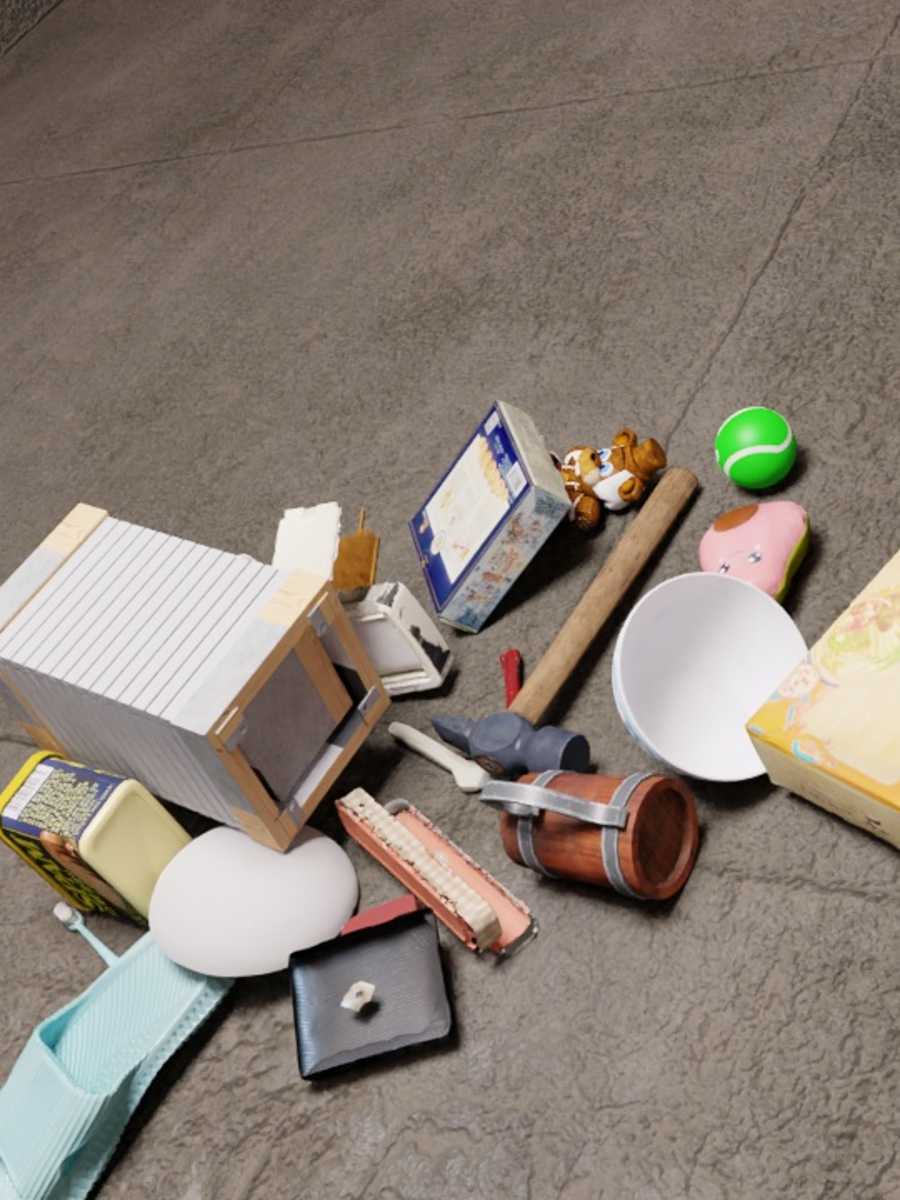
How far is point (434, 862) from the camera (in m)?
1.044
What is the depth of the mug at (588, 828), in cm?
100.5
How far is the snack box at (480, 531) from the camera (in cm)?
127.9
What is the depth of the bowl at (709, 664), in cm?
105.6
